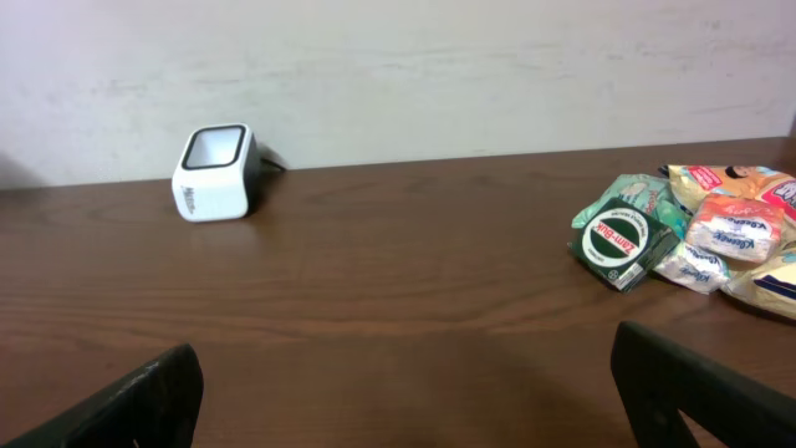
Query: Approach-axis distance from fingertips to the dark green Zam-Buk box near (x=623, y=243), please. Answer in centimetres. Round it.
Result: Estimated 23cm.
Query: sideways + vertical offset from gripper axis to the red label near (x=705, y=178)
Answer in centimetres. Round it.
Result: Move the gripper 28cm right and 4cm down.
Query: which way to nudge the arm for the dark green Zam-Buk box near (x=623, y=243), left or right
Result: That's right.
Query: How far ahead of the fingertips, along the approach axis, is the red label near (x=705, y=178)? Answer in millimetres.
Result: Approximately 282mm.
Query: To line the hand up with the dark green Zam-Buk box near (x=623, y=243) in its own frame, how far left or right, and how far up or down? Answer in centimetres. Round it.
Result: You'd move 19cm right and 8cm down.
